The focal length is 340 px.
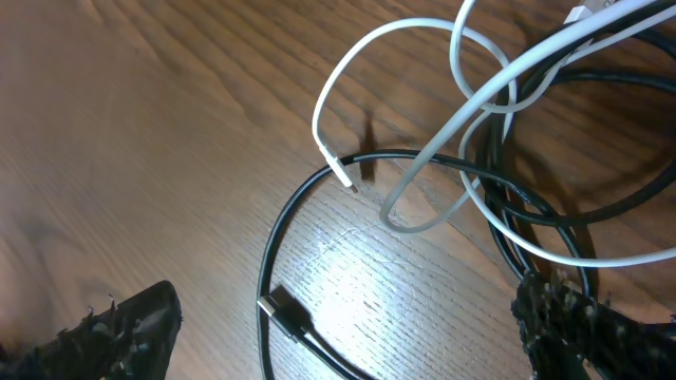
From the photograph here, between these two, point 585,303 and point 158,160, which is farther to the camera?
point 158,160

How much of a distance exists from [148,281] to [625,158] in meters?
0.308

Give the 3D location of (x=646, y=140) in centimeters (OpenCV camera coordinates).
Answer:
(12.7, -1.9, 13.8)

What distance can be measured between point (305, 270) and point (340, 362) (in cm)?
5.8

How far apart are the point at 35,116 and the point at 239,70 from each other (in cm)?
23.9

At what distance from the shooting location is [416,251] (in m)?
0.179

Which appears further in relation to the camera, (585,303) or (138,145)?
(138,145)

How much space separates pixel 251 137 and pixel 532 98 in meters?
0.155

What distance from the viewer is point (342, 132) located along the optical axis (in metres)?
0.192

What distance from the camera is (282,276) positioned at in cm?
21.5

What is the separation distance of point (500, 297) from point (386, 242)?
61mm

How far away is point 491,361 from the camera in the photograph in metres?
0.168

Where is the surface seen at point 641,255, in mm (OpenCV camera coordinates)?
(124, 27, 137)

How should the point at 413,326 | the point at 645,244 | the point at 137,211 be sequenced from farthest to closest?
the point at 137,211, the point at 413,326, the point at 645,244

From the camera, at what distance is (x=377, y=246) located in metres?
0.188

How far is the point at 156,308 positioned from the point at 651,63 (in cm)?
19.5

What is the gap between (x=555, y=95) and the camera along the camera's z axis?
5.90 inches

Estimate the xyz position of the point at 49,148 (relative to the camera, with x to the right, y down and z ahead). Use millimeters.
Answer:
(-262, -37, 311)

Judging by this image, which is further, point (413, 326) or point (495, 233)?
point (413, 326)

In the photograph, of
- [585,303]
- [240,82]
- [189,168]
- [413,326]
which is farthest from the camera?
[189,168]

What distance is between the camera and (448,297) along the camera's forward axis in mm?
174

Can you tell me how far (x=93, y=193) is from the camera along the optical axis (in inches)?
11.34

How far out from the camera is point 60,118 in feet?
0.984
